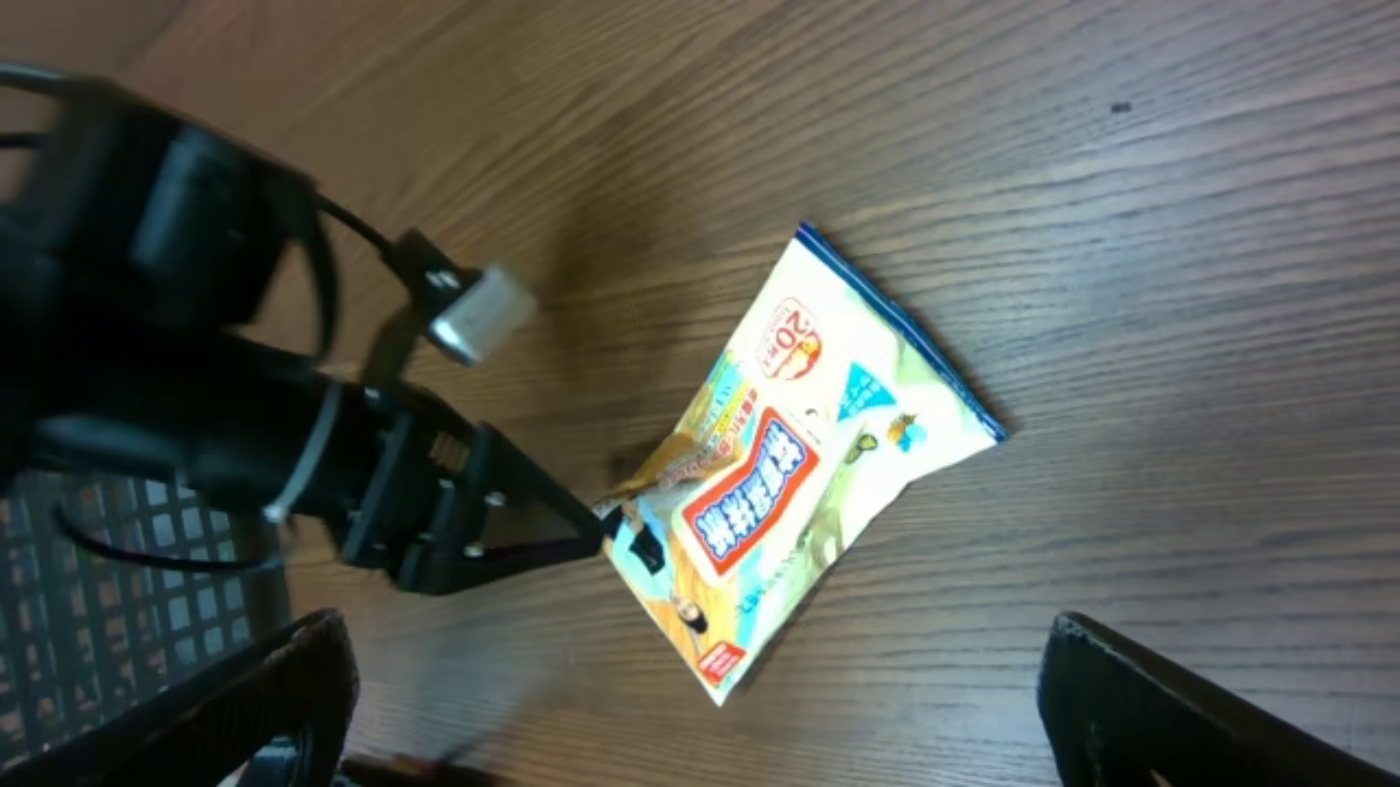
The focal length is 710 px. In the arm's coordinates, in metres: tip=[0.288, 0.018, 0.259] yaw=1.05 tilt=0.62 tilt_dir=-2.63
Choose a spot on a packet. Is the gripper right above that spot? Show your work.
Packet: pixel (799, 473)
Spot straight below the gripper: (1001, 406)
Error right in the picture ~ -0.087 m
Error up in the picture ~ -0.037 m
Picture right, in the arm's axes = (cos(yaw), sin(yaw)) = (cos(1.05), sin(1.05)) = (0.498, 0.867)
Picture up, in the arm's axes = (-sin(yaw), cos(yaw)) = (-0.867, 0.498)
Move = error right * picture right + error up * picture up = -0.087 * (0.498, 0.867) + (-0.037) * (-0.867, 0.498) = (-0.011, -0.094) m
Target = tip + move = (0.288, 0.018) + (-0.011, -0.094) = (0.277, -0.076) m
Distance to move = sqrt((-0.011)**2 + (-0.094)**2) = 0.095 m
Lined up (within 0.02 m)? 0.095 >= 0.02, so no
